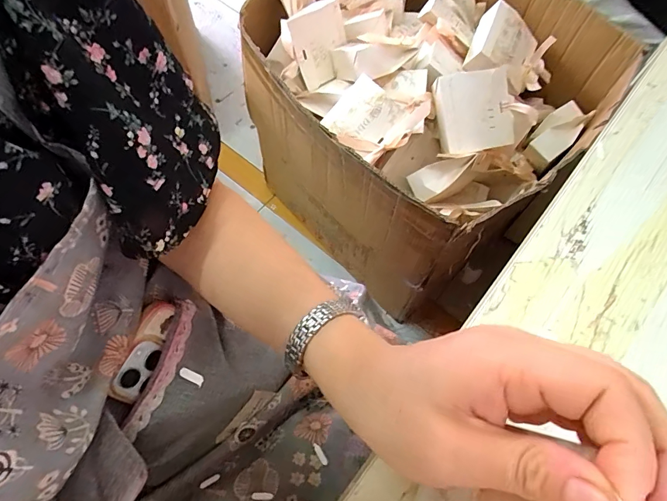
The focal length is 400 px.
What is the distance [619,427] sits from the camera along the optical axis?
12.2cm

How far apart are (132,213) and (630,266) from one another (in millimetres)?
329

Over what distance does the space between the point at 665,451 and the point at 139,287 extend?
0.304 m

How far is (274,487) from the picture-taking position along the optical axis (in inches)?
13.03

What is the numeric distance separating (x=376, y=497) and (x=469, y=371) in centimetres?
12.3

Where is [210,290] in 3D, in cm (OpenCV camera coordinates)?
(-8.5, 2.7, 27.6)

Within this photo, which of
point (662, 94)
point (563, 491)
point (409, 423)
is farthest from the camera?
point (662, 94)

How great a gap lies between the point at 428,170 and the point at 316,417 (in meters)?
0.425

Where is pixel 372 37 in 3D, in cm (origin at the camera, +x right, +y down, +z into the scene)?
(6.6, -36.2, 67.9)

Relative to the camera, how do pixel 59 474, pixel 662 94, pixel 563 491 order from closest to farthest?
pixel 563 491 → pixel 59 474 → pixel 662 94

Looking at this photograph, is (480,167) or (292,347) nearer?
(292,347)

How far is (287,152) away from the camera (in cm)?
82.2

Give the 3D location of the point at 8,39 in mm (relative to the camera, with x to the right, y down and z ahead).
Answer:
(-135, -88, 166)

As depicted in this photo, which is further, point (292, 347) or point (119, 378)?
point (119, 378)

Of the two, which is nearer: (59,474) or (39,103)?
(39,103)

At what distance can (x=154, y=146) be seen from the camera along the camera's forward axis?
210mm

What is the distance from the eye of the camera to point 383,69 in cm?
67.8

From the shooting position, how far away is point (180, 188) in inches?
9.37

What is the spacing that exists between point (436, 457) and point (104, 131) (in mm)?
198

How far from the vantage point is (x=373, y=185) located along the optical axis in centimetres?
59.8

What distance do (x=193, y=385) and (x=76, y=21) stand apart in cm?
24.2

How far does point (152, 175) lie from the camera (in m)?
0.214

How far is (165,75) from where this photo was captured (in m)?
0.223
